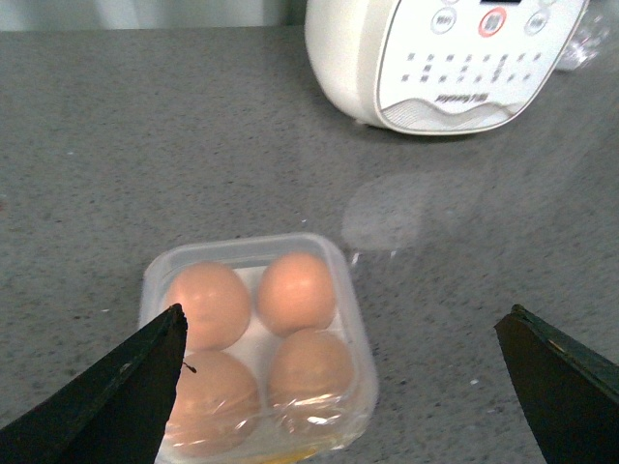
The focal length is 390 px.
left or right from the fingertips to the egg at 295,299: left
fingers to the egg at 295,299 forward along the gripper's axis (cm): 6
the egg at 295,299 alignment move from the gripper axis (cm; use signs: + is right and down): (-2, 4)
